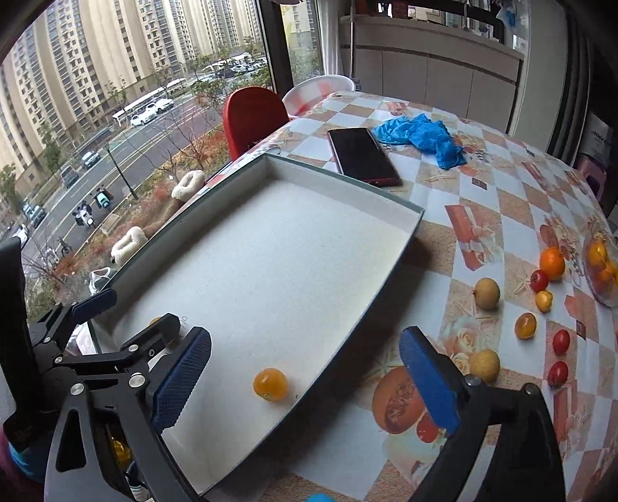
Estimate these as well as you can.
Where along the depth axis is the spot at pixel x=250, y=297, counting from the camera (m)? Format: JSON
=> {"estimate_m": 0.203}
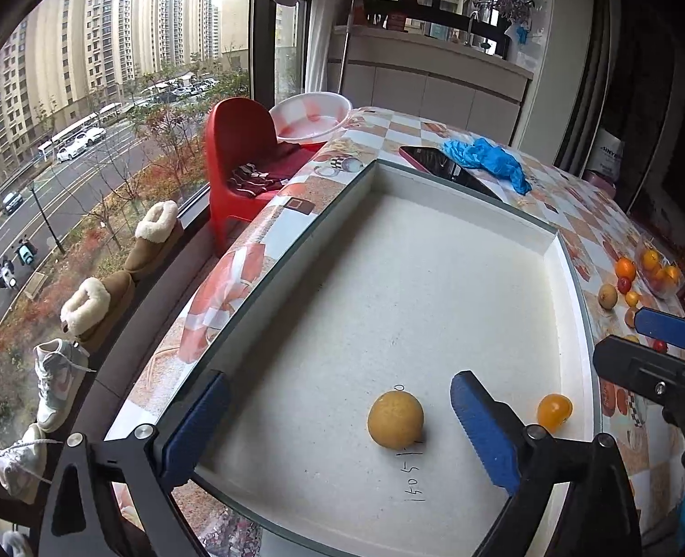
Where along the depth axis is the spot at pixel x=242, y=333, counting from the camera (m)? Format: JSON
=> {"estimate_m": 0.133}
